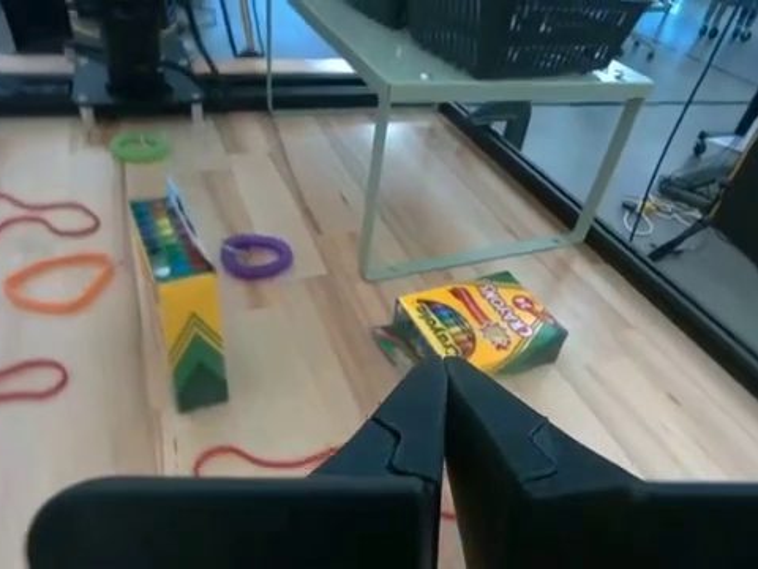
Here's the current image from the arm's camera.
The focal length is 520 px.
Prompt: Who is nearer to the camera, the box at (480, 321) or the purple coil? Tell me briefly.
Response: That would be the box.

Prompt: How wide does the hand have to open to take the purple coil? Tell me briefly.
Response: Around 53mm, I'd say.

